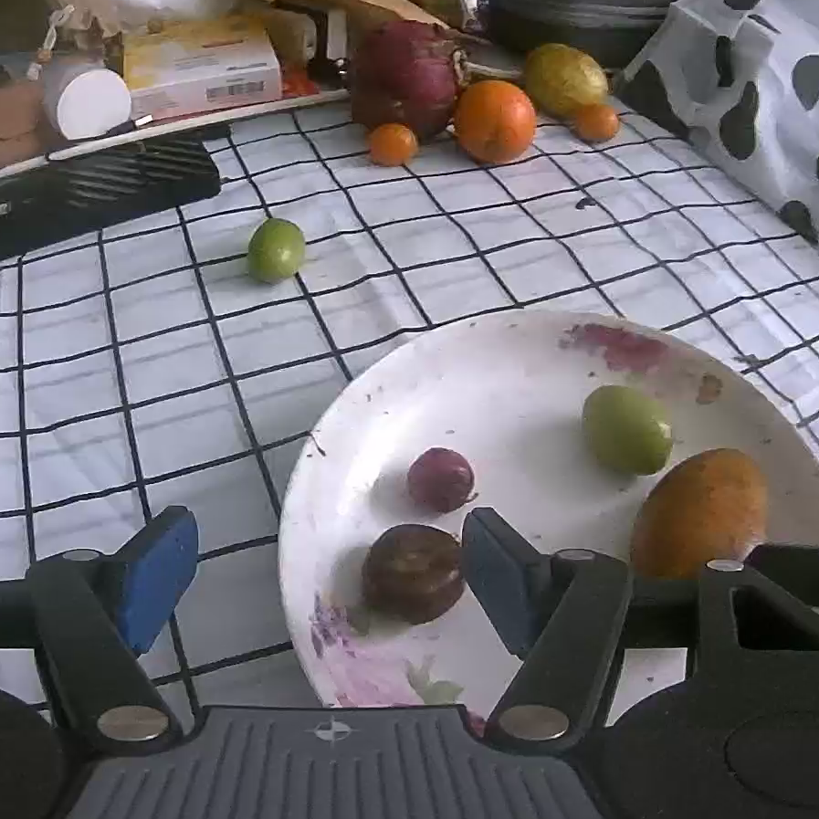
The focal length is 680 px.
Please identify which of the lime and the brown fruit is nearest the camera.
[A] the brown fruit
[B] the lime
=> A
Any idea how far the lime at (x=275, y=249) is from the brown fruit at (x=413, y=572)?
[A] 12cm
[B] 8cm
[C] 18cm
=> C
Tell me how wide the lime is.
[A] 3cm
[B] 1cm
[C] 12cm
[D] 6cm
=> A
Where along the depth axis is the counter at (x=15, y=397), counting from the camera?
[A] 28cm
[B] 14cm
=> A
